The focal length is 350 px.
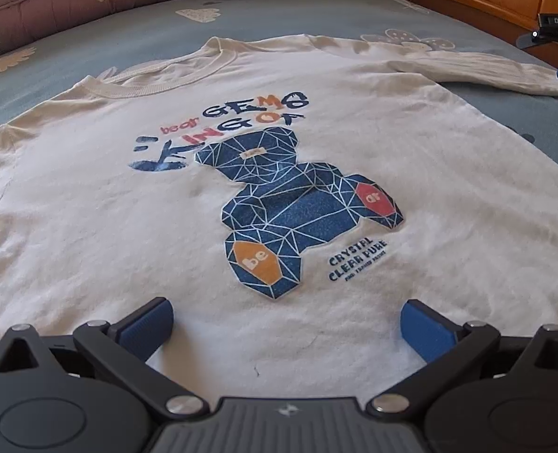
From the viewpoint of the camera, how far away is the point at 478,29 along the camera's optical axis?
22.55 inches

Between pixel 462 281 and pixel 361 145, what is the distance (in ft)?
0.39

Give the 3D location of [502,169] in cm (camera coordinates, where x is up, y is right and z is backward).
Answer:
(4.3, 17.1, -22.7)

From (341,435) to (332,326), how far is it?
3.68 inches

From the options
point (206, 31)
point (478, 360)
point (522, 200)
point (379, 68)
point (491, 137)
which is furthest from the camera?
point (206, 31)

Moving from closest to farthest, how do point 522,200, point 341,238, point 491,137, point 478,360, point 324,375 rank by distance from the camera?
1. point 478,360
2. point 324,375
3. point 341,238
4. point 522,200
5. point 491,137

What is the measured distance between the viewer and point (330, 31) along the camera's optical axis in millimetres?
456

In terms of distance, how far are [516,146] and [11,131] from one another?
0.46m

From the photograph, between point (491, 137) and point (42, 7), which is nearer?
point (491, 137)

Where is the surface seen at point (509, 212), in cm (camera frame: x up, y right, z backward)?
(0.9, 15.3, -19.6)

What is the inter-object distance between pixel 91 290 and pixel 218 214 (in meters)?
0.08

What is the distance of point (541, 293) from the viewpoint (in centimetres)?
15.1

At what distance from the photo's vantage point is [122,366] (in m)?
0.07

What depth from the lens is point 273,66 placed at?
1.087 feet

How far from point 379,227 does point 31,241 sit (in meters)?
0.21

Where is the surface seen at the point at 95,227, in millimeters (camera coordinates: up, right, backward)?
(-1, -106, -184)

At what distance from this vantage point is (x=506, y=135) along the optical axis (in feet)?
0.83

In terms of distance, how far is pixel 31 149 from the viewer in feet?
0.80

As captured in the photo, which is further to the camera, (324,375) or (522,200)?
(522,200)

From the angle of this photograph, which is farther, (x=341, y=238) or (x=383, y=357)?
(x=341, y=238)

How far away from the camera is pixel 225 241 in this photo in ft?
0.58

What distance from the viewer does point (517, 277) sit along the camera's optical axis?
160mm

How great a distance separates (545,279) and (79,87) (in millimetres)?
429
